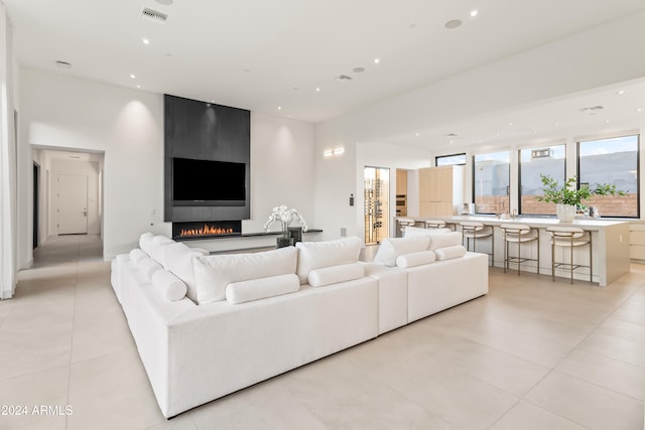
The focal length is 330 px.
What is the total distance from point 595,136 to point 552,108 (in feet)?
9.04

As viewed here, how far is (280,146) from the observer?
9.38 m

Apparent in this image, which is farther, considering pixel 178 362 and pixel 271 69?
pixel 271 69

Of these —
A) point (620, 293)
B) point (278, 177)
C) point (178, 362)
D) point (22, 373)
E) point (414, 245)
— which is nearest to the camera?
point (178, 362)

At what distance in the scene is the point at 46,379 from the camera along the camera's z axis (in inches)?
92.3

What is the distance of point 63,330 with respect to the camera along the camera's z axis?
3.21 meters

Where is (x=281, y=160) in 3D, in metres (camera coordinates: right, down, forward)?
(-1.17, -1.56, 9.40)

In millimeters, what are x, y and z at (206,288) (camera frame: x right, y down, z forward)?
(-812, 513, 2283)

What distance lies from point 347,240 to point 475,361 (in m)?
1.46

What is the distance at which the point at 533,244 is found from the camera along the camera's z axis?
19.7 ft

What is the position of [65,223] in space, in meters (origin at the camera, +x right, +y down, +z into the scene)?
(-9.46, 0.30, 12.02)

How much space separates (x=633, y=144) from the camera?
761 cm

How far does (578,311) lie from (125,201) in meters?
8.09

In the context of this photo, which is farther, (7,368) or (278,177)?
(278,177)

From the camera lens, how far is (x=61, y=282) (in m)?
5.05

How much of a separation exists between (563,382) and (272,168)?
7.98 metres

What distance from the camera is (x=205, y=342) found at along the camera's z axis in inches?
80.0

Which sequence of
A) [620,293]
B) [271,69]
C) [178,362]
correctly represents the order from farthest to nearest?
[271,69] > [620,293] > [178,362]

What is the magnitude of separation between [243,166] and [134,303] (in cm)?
626

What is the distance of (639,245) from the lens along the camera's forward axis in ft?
22.9

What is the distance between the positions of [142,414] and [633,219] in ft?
32.5

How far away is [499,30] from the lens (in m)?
4.59

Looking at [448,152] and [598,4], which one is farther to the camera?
[448,152]
